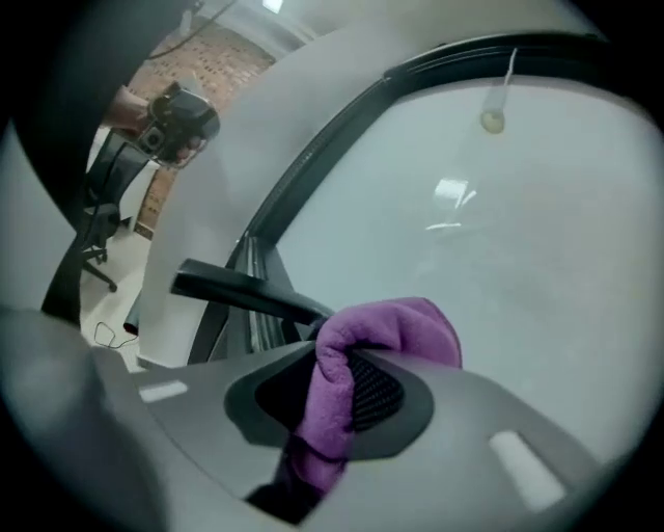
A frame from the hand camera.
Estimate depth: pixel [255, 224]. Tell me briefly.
The camera is 423 millimeters from pixel [255, 224].

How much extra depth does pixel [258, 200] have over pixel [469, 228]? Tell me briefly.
I'd say 330 millimeters.

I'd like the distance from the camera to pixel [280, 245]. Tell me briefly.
Looks like 436 millimeters.

